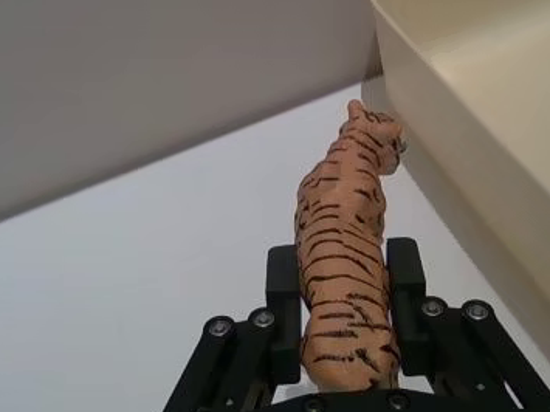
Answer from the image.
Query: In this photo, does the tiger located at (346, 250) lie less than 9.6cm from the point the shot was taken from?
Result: No.
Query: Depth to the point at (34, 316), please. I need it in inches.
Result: About 11.8in.
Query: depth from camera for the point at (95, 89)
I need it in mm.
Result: About 313mm.
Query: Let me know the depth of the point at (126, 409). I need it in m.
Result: About 0.262m.
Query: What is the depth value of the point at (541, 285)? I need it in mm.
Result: About 245mm.
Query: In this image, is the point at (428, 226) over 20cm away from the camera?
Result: Yes.
